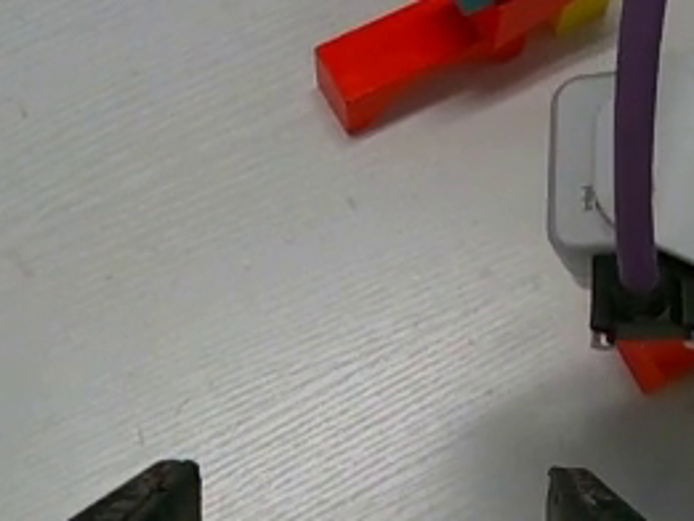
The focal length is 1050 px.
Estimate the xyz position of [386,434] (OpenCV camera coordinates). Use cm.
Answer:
(1.4, 5.9, 35.3)

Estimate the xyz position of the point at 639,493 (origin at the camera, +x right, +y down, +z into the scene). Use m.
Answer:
(0.099, 0.079, 0.343)

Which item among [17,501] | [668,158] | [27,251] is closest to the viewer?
[668,158]

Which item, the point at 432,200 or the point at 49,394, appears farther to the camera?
the point at 432,200

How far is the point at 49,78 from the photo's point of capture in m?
0.405

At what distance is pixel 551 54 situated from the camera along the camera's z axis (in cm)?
40.6

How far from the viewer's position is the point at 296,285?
0.373 metres

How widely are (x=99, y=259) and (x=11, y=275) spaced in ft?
0.102

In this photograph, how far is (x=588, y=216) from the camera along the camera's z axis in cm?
20.7

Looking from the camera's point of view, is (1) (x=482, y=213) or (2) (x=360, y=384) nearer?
(2) (x=360, y=384)

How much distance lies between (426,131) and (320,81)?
0.043 metres

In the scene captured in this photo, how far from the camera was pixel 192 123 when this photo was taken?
0.397 m

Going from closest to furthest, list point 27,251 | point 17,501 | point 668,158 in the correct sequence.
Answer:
1. point 668,158
2. point 17,501
3. point 27,251

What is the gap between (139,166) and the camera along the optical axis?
0.391m

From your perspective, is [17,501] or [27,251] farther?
[27,251]

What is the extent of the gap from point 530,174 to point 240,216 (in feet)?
0.352

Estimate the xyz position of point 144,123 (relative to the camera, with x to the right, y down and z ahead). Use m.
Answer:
(-0.074, -0.050, 0.398)

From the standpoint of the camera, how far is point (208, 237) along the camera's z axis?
38.0cm

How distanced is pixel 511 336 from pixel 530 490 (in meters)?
0.055

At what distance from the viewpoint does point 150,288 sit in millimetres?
374

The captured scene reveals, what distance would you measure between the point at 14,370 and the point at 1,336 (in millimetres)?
14

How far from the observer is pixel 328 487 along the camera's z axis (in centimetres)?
34.6

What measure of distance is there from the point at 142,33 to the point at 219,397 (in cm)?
14.7
